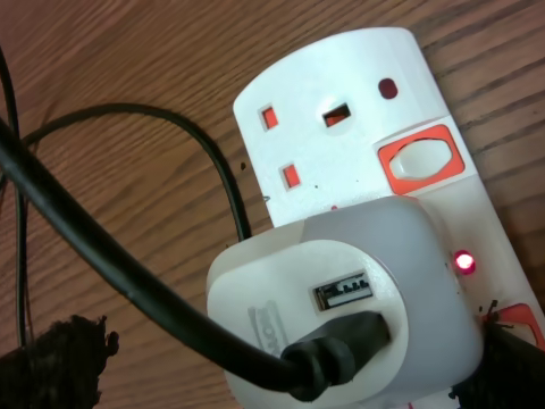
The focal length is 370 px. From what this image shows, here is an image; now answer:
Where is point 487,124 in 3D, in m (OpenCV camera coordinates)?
(0.070, -0.026, 0.117)

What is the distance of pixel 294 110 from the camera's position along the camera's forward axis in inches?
4.85

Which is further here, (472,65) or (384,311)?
(472,65)

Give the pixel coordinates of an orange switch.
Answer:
(522,327)

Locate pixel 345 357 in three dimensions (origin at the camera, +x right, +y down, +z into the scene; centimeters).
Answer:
(1.2, 2.5, 6.1)

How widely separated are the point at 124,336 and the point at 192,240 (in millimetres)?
74

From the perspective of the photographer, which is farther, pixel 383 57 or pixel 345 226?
pixel 383 57

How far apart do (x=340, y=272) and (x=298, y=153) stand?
53 mm

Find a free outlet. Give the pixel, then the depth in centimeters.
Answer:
(307,136), 12.1 centimeters

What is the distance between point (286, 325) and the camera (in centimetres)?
8.8

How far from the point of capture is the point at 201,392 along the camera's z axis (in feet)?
0.582

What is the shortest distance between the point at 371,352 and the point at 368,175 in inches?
2.23

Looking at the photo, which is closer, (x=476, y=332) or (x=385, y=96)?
(x=476, y=332)

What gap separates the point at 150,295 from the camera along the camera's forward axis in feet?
0.163

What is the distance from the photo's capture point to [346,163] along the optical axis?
11.4 centimetres

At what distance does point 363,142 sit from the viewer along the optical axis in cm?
11.1

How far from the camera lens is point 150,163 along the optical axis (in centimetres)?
19.2

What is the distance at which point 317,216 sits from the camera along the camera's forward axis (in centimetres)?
9.2

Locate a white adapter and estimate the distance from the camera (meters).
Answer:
[380,243], 0.078 meters

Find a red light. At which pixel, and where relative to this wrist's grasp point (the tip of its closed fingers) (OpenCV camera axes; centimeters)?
(466, 261), offset (5.0, -1.9, 0.4)

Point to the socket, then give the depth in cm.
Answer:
(346, 80), 11.4 cm

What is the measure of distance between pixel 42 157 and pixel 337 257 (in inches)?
9.08
